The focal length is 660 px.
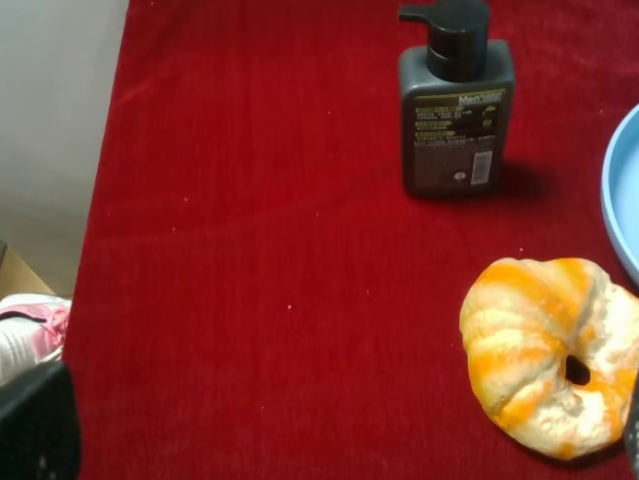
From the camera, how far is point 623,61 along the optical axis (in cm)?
50.9

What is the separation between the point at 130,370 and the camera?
402 millimetres

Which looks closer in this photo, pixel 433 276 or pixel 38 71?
pixel 433 276

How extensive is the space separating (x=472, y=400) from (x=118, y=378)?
20.7cm

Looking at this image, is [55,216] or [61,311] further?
[55,216]

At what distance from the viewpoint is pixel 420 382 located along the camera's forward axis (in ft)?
1.25

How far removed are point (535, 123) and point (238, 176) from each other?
21.9 centimetres

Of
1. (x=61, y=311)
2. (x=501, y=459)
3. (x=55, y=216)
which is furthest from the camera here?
(x=55, y=216)

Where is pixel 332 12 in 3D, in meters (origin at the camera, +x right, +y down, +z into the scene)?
(0.011, -0.199, 0.579)

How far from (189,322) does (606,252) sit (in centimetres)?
26.5

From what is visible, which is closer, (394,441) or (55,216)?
(394,441)

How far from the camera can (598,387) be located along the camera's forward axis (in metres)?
0.36

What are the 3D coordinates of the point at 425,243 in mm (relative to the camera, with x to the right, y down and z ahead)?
(70, 2, 433)

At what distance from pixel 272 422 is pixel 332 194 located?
0.539ft

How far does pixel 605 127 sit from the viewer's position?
473mm

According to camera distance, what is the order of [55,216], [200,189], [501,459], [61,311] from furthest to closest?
[55,216], [61,311], [200,189], [501,459]

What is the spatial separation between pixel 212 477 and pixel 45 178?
69.7 centimetres

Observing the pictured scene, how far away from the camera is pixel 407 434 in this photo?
0.36m

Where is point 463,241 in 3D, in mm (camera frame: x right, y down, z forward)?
(94, 1, 431)

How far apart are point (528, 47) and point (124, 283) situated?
1.171 feet

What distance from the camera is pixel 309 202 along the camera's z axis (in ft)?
1.51

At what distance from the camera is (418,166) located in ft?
1.39

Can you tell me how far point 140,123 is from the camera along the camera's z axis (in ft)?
1.71
